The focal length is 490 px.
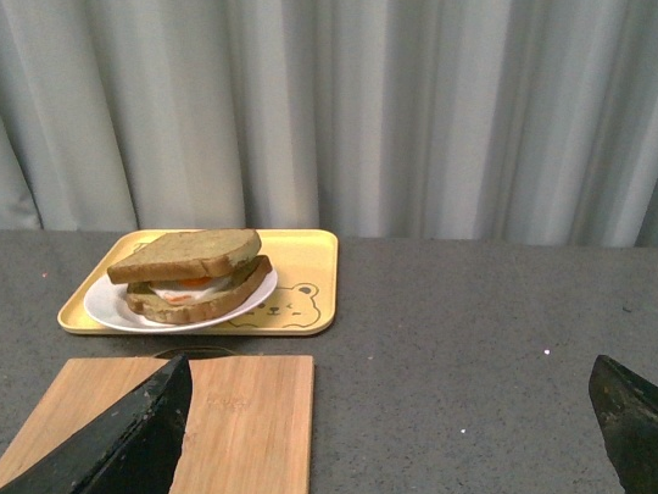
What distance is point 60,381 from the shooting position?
1.490 ft

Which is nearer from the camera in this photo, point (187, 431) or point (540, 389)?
point (187, 431)

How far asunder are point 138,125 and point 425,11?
0.405 m

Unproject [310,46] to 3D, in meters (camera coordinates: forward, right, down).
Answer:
(0.622, -0.024, -0.254)

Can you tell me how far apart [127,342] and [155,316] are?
0.230ft

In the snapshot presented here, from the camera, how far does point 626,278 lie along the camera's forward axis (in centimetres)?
61.3

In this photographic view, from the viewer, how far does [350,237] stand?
733 mm

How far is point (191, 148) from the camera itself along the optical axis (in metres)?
0.659

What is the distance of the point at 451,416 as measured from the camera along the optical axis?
421 millimetres

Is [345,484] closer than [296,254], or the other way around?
[345,484]

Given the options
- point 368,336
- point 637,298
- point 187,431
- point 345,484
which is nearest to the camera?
point 345,484

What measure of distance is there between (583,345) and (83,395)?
49.4 centimetres

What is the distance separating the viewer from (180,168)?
2.220ft

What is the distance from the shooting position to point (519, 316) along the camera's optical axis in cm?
54.5

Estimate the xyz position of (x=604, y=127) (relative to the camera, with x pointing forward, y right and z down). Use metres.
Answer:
(0.652, 0.377, -0.163)

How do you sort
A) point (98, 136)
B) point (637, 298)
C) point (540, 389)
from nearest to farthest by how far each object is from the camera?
point (540, 389) < point (637, 298) < point (98, 136)

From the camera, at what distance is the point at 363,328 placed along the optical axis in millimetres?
532

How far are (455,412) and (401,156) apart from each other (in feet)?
1.249

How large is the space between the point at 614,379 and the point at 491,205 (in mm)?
652

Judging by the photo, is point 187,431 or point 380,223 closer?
point 187,431

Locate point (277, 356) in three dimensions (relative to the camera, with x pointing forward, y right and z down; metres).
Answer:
(0.477, -0.051, 0.108)

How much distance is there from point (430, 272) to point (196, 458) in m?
0.380

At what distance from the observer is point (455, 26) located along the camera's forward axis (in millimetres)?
600
